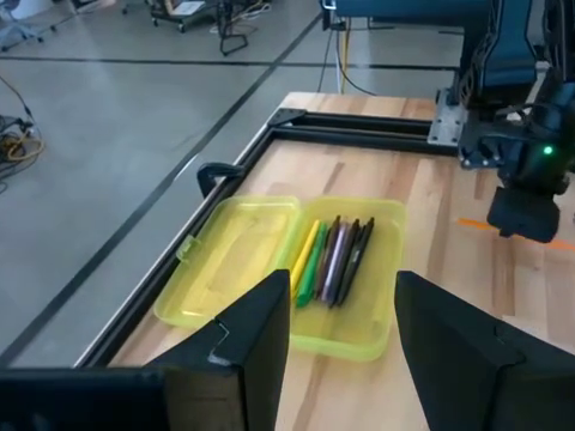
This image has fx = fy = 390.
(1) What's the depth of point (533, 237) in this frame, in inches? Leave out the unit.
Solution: 14.0
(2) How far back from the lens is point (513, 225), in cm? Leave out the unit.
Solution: 36.0
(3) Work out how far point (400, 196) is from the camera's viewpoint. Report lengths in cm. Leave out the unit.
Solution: 56.6
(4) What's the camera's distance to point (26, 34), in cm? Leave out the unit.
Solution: 462.6
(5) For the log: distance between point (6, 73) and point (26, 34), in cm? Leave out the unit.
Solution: 102.3
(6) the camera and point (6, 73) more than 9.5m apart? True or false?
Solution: false
